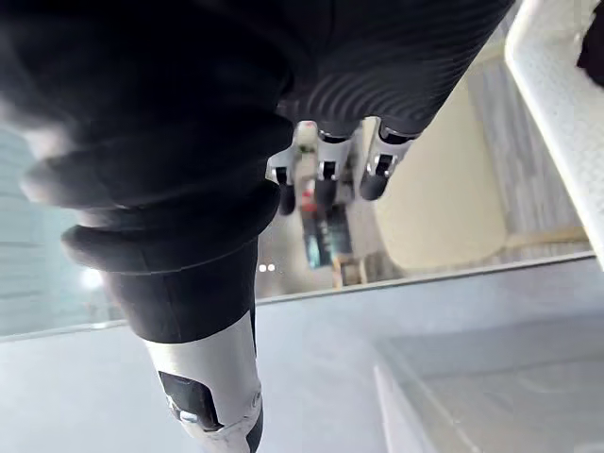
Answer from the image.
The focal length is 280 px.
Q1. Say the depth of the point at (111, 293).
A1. I'd estimate 6.5 cm.

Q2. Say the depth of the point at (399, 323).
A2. I'd estimate 68.4 cm.

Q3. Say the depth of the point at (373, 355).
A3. I'd estimate 69.3 cm.

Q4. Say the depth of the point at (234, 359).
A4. I'd estimate 7.6 cm.

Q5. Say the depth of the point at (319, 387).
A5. I'd estimate 71.4 cm.

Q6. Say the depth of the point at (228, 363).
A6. I'd estimate 7.5 cm.

